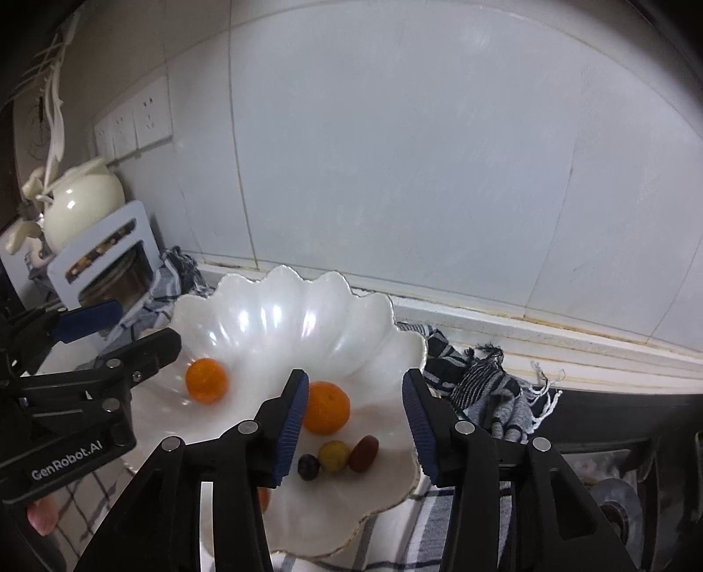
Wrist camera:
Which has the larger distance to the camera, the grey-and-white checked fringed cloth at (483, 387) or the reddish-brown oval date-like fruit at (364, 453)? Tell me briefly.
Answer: The grey-and-white checked fringed cloth is the more distant one.
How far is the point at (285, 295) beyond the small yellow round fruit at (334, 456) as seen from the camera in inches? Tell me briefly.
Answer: Something like 4.5 inches.
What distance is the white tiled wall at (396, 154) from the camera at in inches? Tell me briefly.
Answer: Roughly 8.3 inches.
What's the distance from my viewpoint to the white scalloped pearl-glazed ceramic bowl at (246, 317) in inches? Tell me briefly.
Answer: It's about 11.4 inches away.
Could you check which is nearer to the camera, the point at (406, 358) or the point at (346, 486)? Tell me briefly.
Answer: the point at (346, 486)
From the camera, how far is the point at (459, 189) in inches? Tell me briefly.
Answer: I'd say 8.5 inches.
